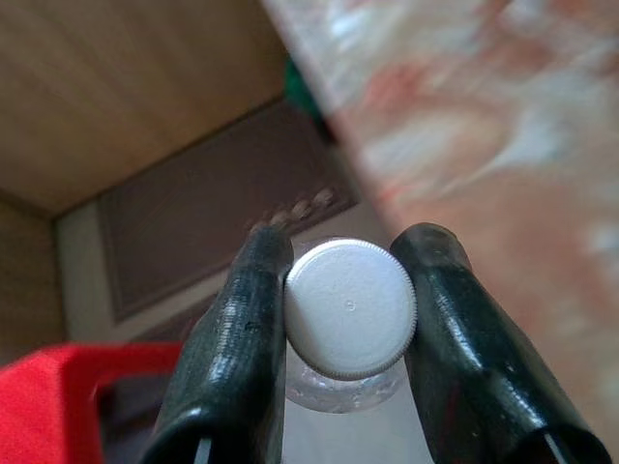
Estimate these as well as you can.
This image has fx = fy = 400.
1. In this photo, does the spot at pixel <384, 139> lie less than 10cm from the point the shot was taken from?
no
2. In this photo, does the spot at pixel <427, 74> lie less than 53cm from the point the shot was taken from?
yes
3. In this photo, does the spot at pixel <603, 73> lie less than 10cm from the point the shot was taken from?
no
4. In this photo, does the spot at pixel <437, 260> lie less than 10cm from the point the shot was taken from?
yes
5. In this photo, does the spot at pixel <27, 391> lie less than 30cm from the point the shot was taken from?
no
